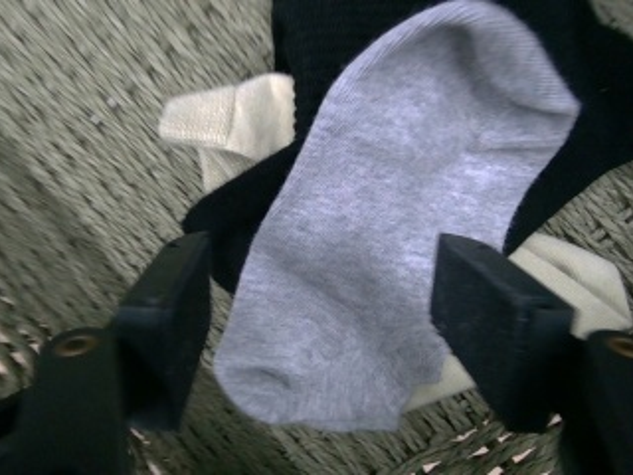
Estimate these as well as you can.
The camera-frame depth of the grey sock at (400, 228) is 12.8 cm.
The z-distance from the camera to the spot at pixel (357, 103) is 10.1 cm.
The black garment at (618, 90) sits 14.0 cm from the camera.
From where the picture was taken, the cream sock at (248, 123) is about 11.1 cm away.
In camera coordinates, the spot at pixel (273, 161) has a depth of 11.2 cm.
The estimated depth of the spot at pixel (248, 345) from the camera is 14.3 cm.
